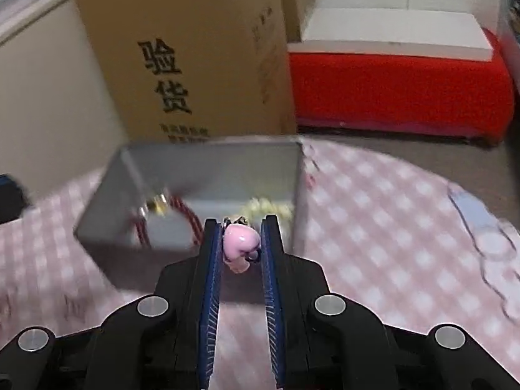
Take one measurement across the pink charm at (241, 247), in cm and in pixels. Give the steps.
Real size ≈ 1.7 cm
Opposite edges: (241, 224), (241, 273)
Size in the image = 273 - 224 = 49 px
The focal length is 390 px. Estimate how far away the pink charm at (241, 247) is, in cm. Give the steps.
Distance = focal length * real size / size in the image = 390 * 1.7 / 49 = 13.5 cm
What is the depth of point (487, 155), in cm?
118.3
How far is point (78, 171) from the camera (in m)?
1.026
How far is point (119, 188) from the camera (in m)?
0.293
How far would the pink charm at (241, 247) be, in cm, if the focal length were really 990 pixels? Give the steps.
Distance = focal length * real size / size in the image = 990 * 1.7 / 49 = 34.3 cm
